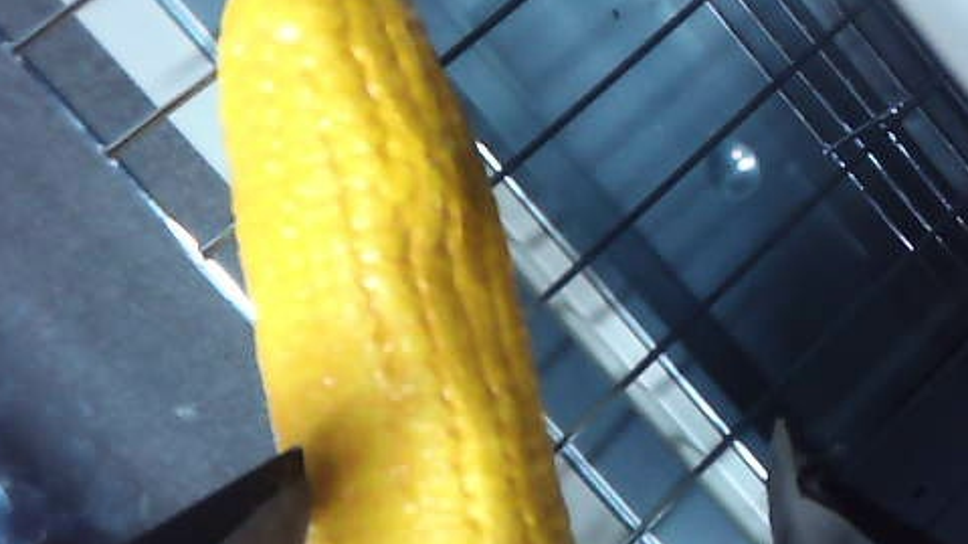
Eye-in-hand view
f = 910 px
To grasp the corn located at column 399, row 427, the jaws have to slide left.
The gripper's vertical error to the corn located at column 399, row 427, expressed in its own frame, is 1.5 cm up.
